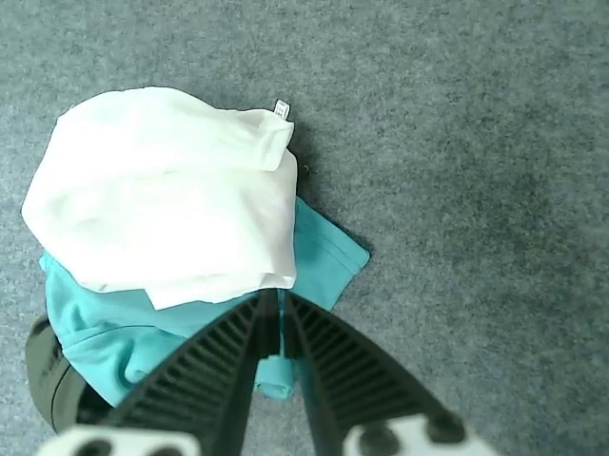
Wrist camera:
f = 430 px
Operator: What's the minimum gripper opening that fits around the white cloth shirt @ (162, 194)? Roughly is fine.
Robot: The white cloth shirt @ (162, 194) is roughly 15 cm across.
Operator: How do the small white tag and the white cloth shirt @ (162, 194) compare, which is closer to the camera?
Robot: Between the small white tag and the white cloth shirt @ (162, 194), the one more in the foreground is the white cloth shirt.
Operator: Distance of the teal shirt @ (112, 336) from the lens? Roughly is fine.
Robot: Along the camera's viewing axis, the teal shirt @ (112, 336) is 25 cm out.
